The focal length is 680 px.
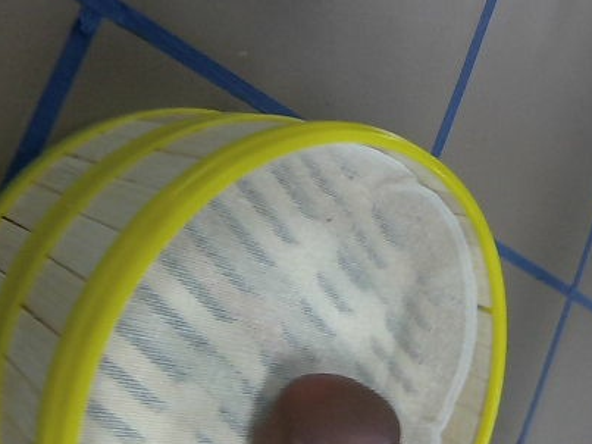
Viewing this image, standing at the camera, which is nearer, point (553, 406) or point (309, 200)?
point (309, 200)

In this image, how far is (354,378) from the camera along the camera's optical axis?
12.71 inches

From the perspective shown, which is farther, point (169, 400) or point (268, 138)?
point (169, 400)

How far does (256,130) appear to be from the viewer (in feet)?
0.790

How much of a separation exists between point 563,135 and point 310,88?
0.267 metres

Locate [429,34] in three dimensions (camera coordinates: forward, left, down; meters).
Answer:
(0.435, -0.086, -0.120)

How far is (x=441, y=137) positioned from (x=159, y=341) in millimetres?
273

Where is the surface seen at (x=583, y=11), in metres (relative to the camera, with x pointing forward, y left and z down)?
(0.538, -0.230, -0.168)

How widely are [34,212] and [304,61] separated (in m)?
0.178

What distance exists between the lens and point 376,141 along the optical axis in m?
0.263

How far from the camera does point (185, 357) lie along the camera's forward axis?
0.264 m

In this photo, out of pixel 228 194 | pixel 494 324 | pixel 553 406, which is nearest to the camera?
pixel 228 194

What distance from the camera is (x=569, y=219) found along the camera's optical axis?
0.578 meters

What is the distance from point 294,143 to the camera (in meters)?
0.234

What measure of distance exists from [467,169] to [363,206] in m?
0.204

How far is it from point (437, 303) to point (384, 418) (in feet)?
0.207

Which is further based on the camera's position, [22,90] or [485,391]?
[485,391]

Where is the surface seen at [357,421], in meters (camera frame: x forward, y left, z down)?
(0.302, -0.027, 0.089)

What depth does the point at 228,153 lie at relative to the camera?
22.4 cm

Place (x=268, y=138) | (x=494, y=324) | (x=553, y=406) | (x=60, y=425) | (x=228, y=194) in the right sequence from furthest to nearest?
(x=553, y=406) → (x=494, y=324) → (x=228, y=194) → (x=268, y=138) → (x=60, y=425)

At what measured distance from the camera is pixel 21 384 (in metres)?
0.221

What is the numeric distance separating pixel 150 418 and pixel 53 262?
72 millimetres

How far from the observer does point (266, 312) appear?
0.286 meters
